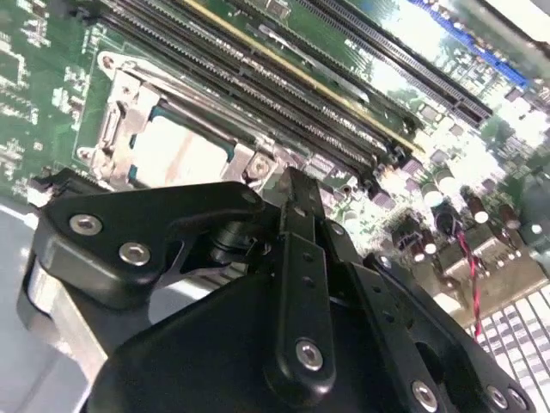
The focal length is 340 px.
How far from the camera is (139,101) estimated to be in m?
0.155

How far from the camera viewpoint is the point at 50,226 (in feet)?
0.218

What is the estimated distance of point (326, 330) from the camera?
0.070 meters

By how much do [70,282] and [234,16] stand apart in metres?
0.114

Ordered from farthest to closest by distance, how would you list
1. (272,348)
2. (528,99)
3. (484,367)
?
(528,99) → (484,367) → (272,348)

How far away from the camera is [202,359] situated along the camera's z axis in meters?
0.060

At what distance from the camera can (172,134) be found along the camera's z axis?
0.161m

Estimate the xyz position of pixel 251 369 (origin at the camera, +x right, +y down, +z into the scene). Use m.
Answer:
(-0.004, 0.030, 0.062)

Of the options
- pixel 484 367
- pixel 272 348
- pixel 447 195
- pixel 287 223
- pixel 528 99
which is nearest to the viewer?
pixel 272 348

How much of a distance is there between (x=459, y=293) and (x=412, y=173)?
79 millimetres

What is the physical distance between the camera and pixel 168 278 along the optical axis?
0.310 ft

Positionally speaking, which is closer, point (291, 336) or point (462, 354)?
point (291, 336)

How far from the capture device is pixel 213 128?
6.31 inches

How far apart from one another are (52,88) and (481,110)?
19.3cm

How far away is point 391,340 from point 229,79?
12.1 cm

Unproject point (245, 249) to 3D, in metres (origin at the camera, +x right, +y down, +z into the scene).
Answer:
(-0.009, 0.014, 0.110)

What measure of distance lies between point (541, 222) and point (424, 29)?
103 millimetres

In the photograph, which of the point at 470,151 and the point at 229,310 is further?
the point at 470,151

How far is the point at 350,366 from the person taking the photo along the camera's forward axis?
0.237 ft

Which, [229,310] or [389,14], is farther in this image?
[389,14]

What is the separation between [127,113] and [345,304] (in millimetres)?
131

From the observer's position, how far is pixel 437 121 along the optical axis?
0.490 ft

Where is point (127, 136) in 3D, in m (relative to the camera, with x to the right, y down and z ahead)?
(-0.072, -0.034, 0.167)
